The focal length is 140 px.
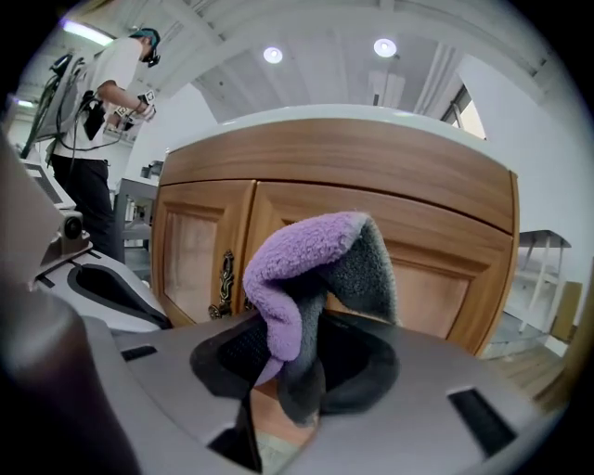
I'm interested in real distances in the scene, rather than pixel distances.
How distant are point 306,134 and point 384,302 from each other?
5.98 inches

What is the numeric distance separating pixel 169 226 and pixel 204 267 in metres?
0.14

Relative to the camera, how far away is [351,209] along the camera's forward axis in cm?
10.5

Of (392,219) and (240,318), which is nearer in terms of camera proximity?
(240,318)

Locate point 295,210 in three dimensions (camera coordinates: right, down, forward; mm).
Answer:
(-2, -26, 119)

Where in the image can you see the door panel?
(445, 279)

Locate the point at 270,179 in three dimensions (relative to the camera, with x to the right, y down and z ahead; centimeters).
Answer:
(-2.6, -5.8, 12.8)

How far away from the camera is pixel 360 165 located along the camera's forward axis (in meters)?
0.10

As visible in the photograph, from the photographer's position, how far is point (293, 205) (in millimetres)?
120

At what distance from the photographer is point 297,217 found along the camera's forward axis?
0.390ft

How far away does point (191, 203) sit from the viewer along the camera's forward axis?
0.565 feet

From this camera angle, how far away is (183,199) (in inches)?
7.15

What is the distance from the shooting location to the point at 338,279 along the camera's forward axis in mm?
78

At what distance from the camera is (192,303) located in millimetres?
185

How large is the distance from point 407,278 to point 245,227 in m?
0.16

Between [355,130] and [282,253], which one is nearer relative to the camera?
[282,253]

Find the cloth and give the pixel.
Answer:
[302, 269]

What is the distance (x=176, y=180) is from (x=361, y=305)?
0.31 meters

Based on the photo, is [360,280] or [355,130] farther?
[355,130]
